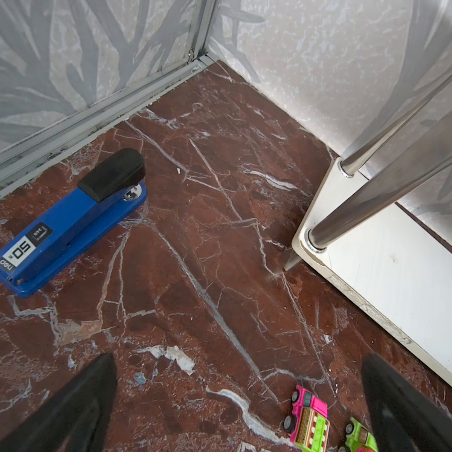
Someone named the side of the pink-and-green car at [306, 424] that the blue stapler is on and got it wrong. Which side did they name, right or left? right
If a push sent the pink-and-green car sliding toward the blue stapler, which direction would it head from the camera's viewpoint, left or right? left
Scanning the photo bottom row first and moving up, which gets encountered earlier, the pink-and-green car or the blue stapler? the pink-and-green car
